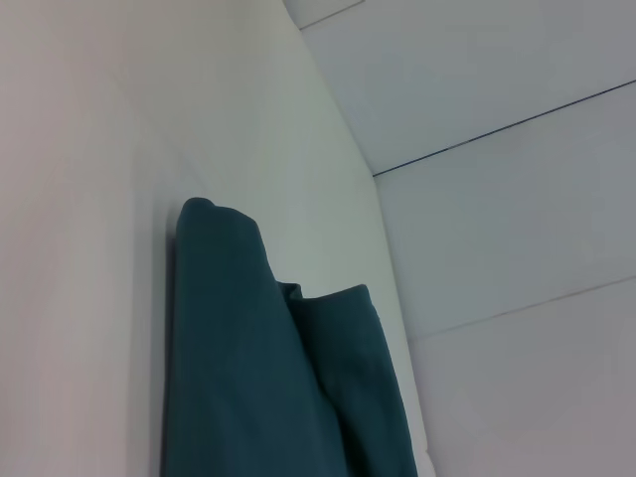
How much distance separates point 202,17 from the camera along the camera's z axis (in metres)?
0.53

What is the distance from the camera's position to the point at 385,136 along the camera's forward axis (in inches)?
44.01

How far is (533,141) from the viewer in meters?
1.10

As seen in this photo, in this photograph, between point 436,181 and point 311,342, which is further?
point 436,181

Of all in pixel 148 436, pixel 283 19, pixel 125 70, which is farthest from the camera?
pixel 283 19

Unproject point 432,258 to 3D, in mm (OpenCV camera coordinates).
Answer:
(214, 30, 1066)

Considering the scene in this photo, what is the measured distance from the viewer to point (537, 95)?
3.521 ft

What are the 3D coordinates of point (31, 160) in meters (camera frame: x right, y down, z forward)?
(-0.121, -0.035, 0.264)

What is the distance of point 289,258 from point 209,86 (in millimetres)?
165

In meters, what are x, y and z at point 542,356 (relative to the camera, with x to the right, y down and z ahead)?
(0.340, 0.169, 0.899)

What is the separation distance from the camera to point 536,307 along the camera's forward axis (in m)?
0.94

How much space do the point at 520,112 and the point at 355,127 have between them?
0.30 m

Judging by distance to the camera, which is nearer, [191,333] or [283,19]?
[191,333]

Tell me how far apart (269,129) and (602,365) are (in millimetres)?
587

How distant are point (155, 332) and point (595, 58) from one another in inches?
38.07

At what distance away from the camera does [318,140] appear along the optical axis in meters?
0.83

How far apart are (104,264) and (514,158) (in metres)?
0.94

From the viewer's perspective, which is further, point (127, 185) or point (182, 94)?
point (182, 94)

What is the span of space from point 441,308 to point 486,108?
1.215ft

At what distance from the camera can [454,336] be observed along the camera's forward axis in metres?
0.97

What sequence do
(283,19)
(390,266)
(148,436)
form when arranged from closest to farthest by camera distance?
1. (148,436)
2. (283,19)
3. (390,266)

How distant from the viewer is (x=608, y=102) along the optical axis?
42.10 inches

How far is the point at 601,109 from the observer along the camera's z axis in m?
1.07
